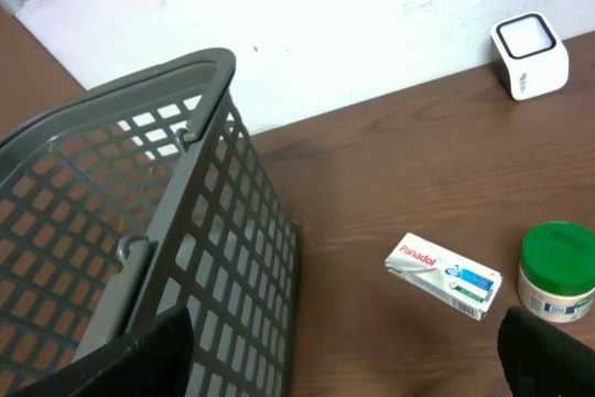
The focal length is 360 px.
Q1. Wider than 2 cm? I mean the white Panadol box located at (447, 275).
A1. Yes

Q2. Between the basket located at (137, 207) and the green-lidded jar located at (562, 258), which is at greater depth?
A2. The basket

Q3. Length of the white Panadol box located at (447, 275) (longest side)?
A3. ~12.1 cm

